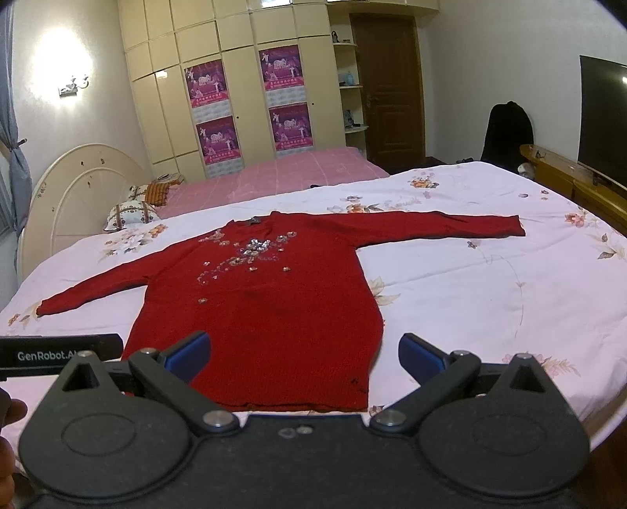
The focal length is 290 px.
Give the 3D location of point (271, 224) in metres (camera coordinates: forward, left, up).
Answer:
(0.604, 0.074, 0.085)

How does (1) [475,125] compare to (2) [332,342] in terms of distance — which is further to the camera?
(1) [475,125]

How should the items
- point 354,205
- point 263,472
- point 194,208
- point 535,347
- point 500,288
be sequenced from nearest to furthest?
point 263,472, point 535,347, point 500,288, point 354,205, point 194,208

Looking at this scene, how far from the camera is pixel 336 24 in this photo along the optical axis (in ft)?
7.948

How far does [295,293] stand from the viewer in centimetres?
40.0

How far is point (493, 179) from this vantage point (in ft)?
2.401

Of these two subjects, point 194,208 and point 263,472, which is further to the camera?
point 194,208

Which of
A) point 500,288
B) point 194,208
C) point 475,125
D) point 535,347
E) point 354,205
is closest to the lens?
point 535,347

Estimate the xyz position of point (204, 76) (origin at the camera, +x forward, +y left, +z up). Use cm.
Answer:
(229.0, 101.1, 186.0)

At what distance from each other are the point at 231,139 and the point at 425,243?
8.976 feet

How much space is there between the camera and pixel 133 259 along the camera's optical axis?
0.699 meters

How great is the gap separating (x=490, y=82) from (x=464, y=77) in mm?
419

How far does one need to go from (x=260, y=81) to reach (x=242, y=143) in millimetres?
676

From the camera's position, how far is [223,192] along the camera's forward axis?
6.489 ft

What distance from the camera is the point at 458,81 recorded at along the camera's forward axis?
2.375 metres

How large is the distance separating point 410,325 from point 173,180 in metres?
2.932

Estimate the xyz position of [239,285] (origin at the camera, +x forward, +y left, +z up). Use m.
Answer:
(0.436, 0.104, -0.030)

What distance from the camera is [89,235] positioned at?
1.517 m

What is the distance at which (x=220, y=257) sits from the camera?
52.4 cm

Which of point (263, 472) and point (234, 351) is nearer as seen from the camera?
point (263, 472)

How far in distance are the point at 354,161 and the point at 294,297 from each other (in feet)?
5.776

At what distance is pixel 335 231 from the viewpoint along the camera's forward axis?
55.1cm

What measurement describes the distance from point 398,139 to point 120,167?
3.161m
